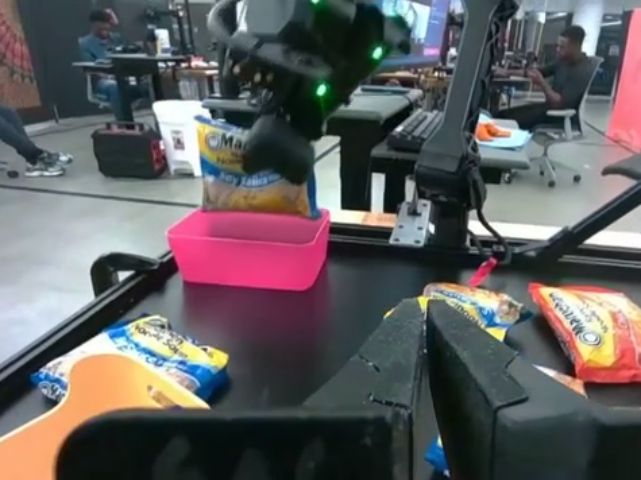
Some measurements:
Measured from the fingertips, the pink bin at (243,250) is 444 mm away.
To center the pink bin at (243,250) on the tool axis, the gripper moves 178 mm left and 131 mm down.
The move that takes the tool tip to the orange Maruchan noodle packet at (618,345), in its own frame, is 212 mm right, 180 mm down and 260 mm forward.
